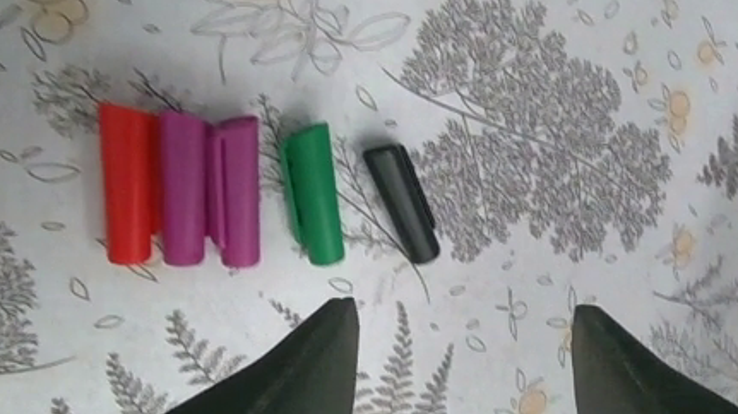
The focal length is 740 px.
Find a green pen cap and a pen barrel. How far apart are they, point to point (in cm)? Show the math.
Green pen cap: pixel (312, 199), depth ≈ 21.2 cm
Pen barrel: pixel (180, 129), depth ≈ 18.7 cm
Offset across the image ≈ 3.3 cm
Depth offset = 21.2 - 18.7 = 2.5 cm
Total distance = √(offset across the image² + depth offset²) = √(3.3² + 2.5²) = 4.1 cm
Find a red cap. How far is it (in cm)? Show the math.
Pixel: (125, 125)
Opposite edges: (127, 108), (136, 262)
Span in the image = √((136 - 127)² + (262 - 108)²) = 154 px
Physical span ≈ 3.9 cm
Distance from the camera = focal length × physical span / span in the image = 740 × 3.9 / 154 = 18.7 cm
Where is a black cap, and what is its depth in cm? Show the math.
Pixel: (387, 159)
Opposite edges: (381, 146), (430, 261)
Span in the image = √((430 - 381)² + (261 - 146)²) = 125 px
Physical span ≈ 4.1 cm
Distance from the camera = focal length × physical span / span in the image = 740 × 4.1 / 125 = 24.3 cm
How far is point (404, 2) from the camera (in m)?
0.223
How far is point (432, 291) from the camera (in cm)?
25.2
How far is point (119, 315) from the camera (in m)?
0.200
